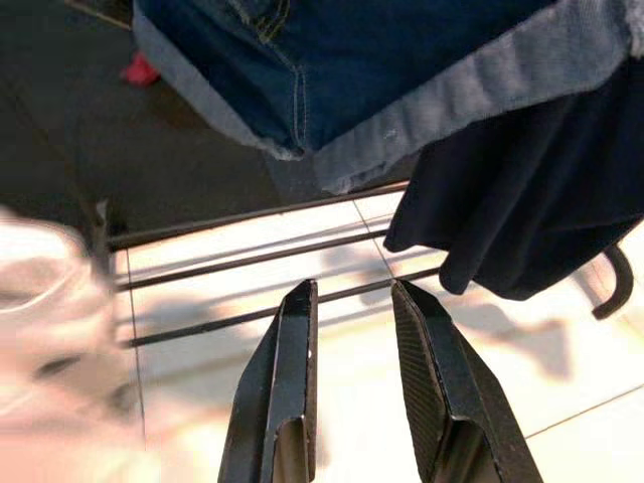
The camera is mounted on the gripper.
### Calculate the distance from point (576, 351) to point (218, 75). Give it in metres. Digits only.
0.878

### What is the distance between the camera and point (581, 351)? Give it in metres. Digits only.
0.837

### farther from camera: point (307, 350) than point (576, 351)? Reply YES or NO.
NO.

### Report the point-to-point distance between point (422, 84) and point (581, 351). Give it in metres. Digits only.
0.843

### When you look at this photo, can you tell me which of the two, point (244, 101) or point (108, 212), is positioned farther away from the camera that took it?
point (108, 212)

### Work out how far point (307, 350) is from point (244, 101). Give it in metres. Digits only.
0.275

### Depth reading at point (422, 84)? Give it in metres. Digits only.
0.222

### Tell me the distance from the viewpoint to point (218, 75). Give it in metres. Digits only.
0.313

